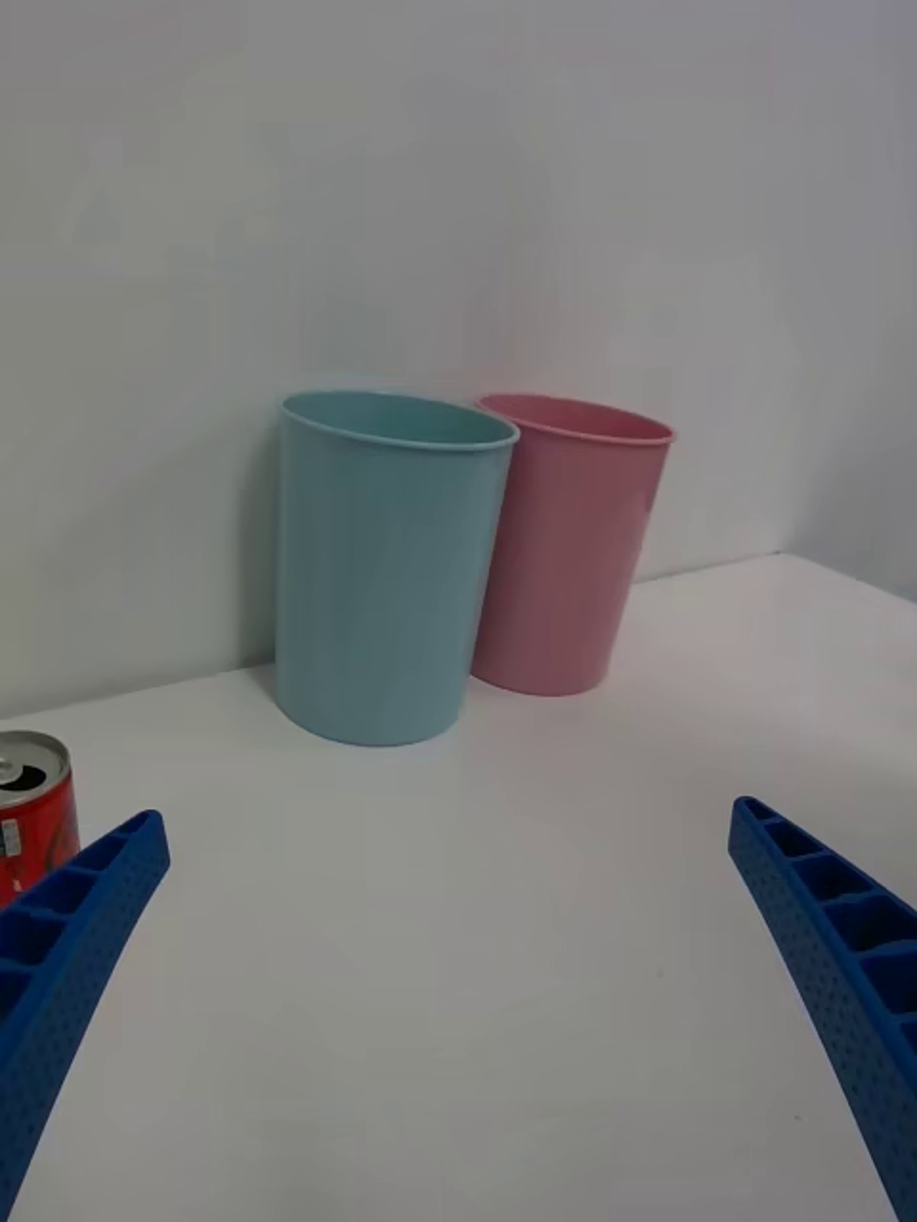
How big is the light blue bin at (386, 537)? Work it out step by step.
True size ≈ 26.6 cm
Edge pixels: (349, 742), (404, 397)
Size in the image = √((404 − 349)² + (742 − 397)²) = 349 px
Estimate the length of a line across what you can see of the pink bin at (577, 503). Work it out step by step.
True size ≈ 26.5 cm
Edge pixels: (569, 693), (577, 401)
Size in the image = √((577 − 569)² + (693 − 401)²) = 292 px
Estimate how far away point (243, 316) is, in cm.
50.0
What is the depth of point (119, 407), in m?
0.479
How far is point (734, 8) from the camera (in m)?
0.628
